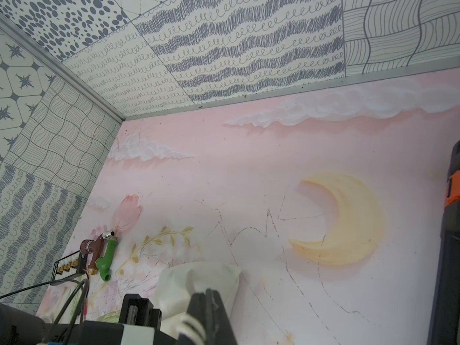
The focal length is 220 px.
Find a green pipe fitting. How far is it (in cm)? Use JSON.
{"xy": [110, 242], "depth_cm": 60.8}
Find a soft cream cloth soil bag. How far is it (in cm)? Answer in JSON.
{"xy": [187, 279], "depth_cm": 42.4}
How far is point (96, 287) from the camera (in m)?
0.593
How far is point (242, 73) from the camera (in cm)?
54.7
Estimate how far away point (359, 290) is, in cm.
31.2
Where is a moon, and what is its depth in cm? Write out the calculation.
Location: (353, 238)
Edge pixels: (330, 265), (350, 175)
Apparent size = sqrt((350 - 330)^2 + (265 - 175)^2) = 92 px
True size: about 14.5 cm
Distance = focal length * true size / apparent size = 220 * 14.5 / 92 = 34.7 cm
